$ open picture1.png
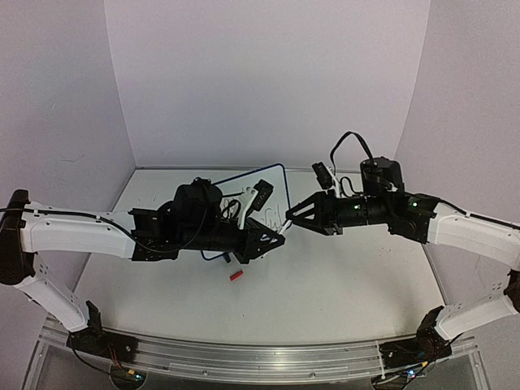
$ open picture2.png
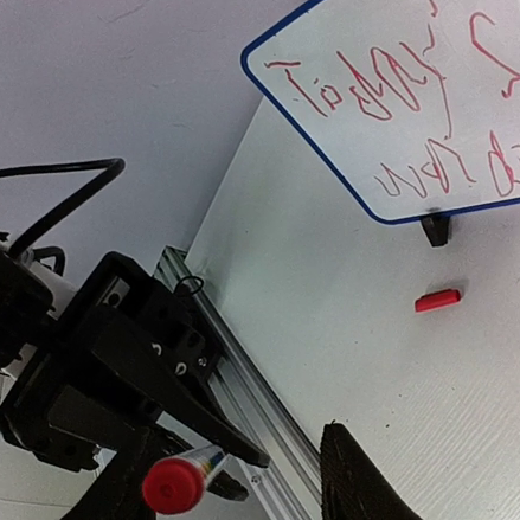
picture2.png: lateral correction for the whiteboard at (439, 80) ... right
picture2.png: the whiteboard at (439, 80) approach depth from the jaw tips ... 19.1 centimetres
